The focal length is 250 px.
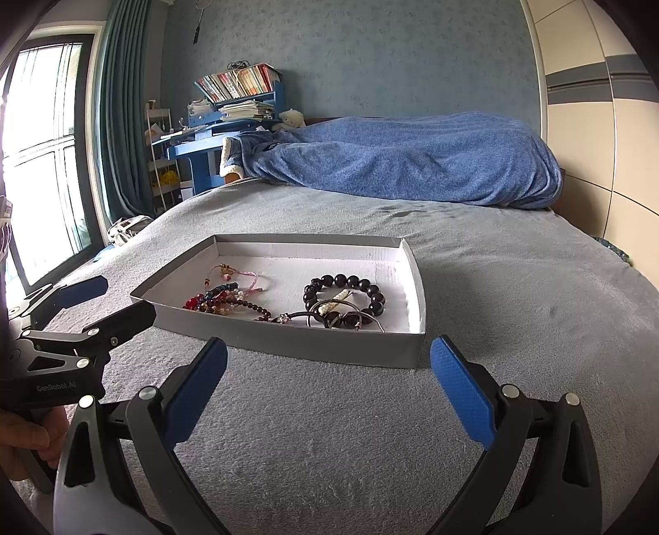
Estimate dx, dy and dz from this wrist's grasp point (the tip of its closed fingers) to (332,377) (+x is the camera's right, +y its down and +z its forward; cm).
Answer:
(0.4, 4.4, 5.0)

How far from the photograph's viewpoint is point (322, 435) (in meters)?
0.135

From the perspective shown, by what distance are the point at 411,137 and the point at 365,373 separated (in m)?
1.012

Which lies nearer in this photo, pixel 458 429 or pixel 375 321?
pixel 458 429

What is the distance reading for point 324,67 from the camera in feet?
4.351

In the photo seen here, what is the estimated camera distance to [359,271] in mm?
319

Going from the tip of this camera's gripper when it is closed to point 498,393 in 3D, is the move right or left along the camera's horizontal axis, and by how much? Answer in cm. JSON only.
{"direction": "right", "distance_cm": 5.6}

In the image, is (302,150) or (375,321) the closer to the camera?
(375,321)

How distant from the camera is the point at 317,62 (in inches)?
51.65

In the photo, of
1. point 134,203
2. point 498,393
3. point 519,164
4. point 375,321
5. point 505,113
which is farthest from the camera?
point 134,203

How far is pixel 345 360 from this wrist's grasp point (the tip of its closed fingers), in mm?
67

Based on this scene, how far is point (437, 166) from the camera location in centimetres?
79.4

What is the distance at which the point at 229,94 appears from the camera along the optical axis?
1.345 m

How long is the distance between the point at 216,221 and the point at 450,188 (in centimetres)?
73.3

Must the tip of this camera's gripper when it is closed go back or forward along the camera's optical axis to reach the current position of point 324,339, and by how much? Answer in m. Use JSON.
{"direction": "forward", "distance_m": 0.048}

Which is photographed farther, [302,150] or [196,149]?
[196,149]

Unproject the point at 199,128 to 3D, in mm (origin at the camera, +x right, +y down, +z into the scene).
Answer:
(-796, -887, 1260)

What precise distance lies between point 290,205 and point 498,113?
164.9 centimetres

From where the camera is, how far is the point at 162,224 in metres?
0.540

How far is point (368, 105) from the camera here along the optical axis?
1.406m

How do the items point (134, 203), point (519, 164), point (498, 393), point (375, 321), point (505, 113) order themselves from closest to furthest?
point (498, 393) < point (375, 321) < point (519, 164) < point (505, 113) < point (134, 203)

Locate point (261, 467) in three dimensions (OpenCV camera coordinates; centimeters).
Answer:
(-3.8, 11.6, 11.2)

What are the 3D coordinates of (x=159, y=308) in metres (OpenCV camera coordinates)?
(-0.161, 0.037, 0.204)

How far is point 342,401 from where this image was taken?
15.8 centimetres

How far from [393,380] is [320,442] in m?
0.073

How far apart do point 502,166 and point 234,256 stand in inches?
33.71

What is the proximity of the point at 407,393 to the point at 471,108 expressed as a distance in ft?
6.025
